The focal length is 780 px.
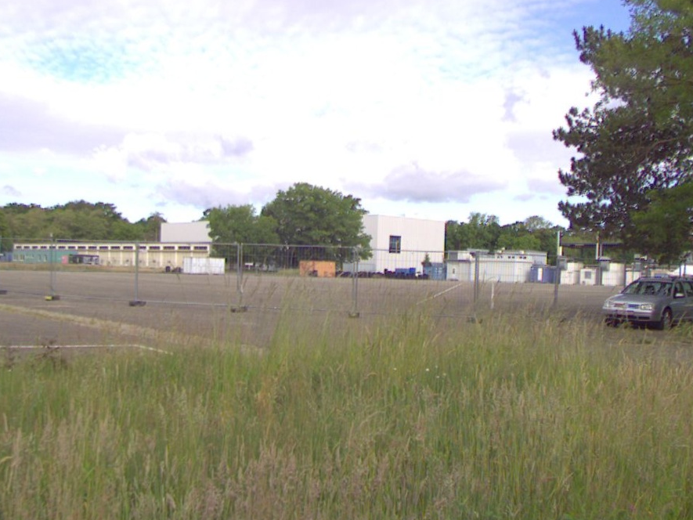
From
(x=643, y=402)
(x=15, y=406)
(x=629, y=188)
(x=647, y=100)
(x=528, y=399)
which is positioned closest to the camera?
(x=15, y=406)

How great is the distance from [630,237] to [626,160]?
2763 mm

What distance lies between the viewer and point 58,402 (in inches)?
195

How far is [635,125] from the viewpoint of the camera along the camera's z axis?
2701 centimetres

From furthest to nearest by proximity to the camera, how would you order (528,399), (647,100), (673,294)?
(647,100)
(673,294)
(528,399)

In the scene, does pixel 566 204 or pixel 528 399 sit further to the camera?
pixel 566 204

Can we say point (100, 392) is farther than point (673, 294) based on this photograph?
No

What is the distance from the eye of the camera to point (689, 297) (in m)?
23.4

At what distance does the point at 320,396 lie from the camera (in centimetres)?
598

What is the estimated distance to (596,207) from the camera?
2739 cm

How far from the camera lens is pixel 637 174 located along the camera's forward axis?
26.4 metres

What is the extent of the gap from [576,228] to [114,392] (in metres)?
25.0

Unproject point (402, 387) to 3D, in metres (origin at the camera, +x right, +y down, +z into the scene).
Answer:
(0.40, 0.90, 5.69)

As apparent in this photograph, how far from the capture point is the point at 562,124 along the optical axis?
28.3m

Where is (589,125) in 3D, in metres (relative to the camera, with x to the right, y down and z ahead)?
(8.38, -4.47, 27.77)

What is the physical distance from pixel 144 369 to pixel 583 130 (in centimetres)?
2412

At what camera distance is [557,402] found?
5.85 m

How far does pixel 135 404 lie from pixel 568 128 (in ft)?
81.1

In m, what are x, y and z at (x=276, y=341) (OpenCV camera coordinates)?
(-0.54, 0.61, 5.93)

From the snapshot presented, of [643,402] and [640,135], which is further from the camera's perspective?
[640,135]

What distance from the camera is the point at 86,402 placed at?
17.3 feet

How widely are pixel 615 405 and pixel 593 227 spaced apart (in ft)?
71.4

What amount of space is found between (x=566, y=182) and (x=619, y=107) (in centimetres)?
665
